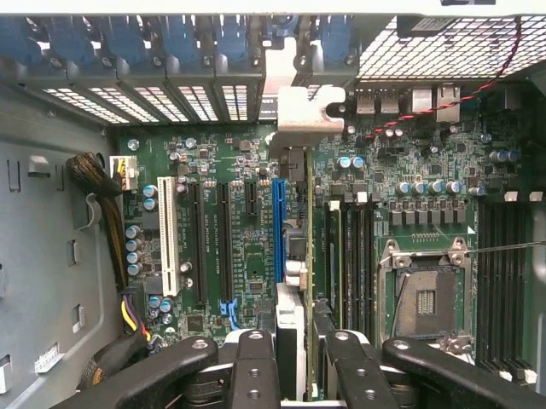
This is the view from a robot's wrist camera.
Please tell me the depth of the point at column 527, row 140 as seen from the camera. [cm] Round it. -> 27 cm
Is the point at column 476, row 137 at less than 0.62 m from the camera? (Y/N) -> Y
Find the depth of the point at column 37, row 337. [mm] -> 157 mm
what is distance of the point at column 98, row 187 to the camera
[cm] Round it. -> 18 cm
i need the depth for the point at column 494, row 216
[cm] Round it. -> 26 cm
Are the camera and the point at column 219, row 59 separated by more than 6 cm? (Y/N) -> Y
